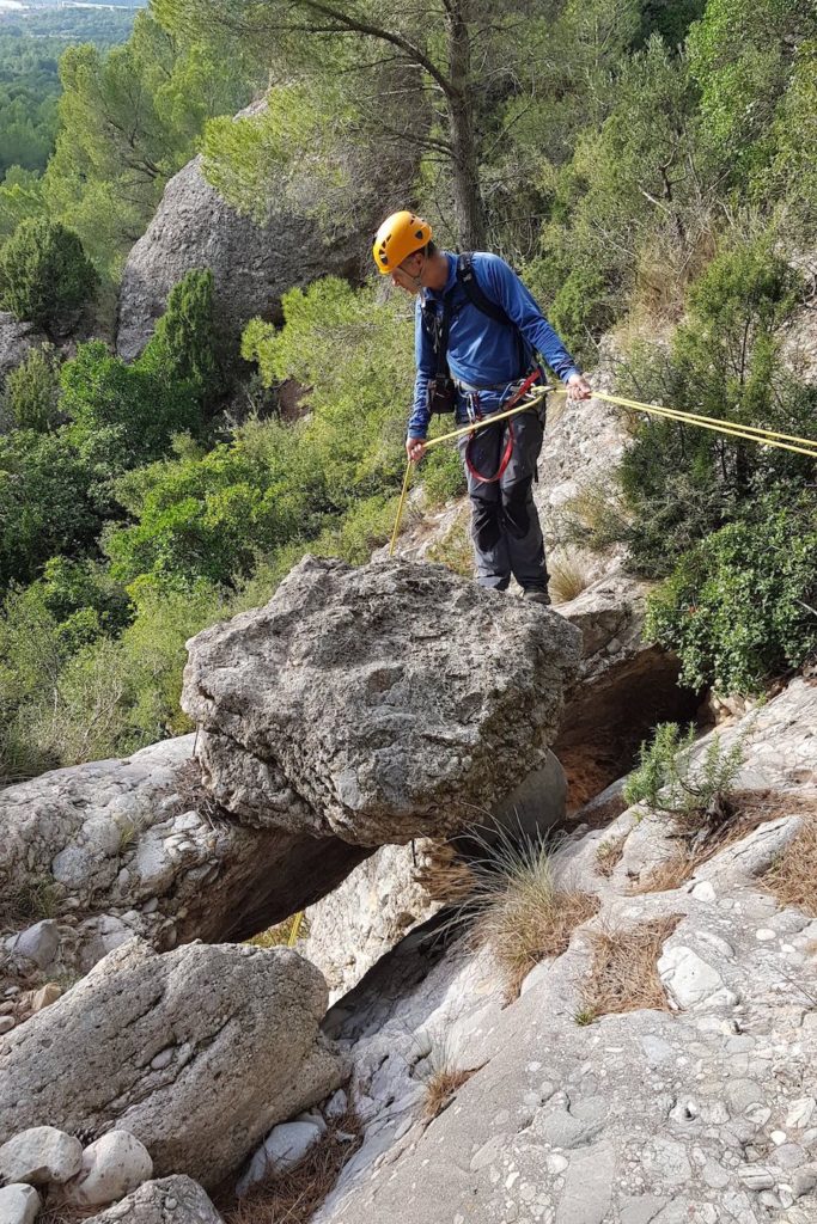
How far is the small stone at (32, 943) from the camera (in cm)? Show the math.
Opposite edges: (5, 943), (59, 943)
Physical size: about 21.5 cm
Size in pixels = 59 - 5 = 54 px
Focal length: about 900 px
Depth = focal length * physical size / size in pixels = 900 * 21.5 / 54 = 358.3 cm
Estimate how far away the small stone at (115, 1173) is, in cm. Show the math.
Opposite edges: (67, 1200), (145, 1147)
Physical size: about 28.1 cm
Size in pixels = sqrt((145 - 67)^2 + (1200 - 1147)^2) = 94 px
Depth = focal length * physical size / size in pixels = 900 * 28.1 / 94 = 269.0 cm
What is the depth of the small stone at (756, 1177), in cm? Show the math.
Opposite edges: (738, 1178), (775, 1178)
Physical size: about 8.8 cm
Size in pixels = 775 - 738 = 37 px
Depth = focal length * physical size / size in pixels = 900 * 8.8 / 37 = 214.1 cm
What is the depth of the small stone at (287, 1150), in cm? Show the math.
Opposite edges: (313, 1115), (243, 1195)
Physical size: about 36.3 cm
Size in pixels = sqrt((313 - 243)^2 + (1195 - 1115)^2) = 106 px
Depth = focal length * physical size / size in pixels = 900 * 36.3 / 106 = 308.2 cm
